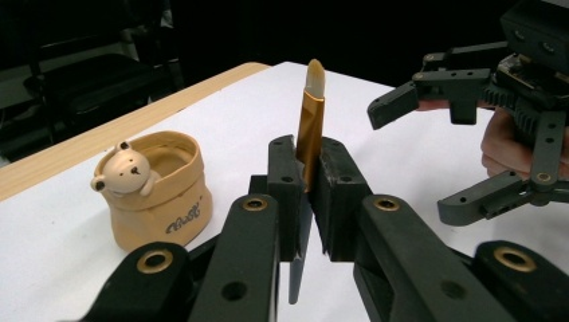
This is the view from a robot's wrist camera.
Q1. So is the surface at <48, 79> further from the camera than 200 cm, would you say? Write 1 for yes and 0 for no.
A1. 0

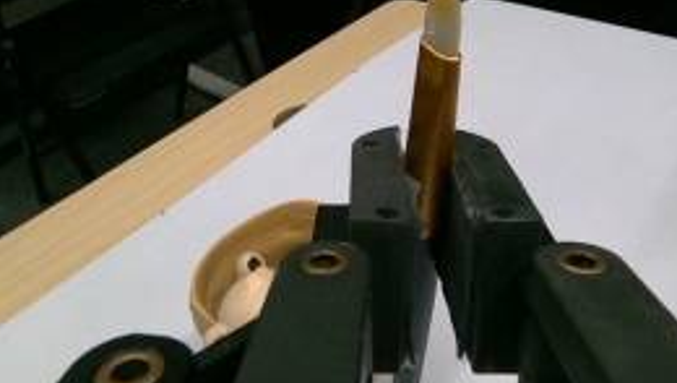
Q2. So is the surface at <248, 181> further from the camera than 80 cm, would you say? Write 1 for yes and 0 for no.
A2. 0

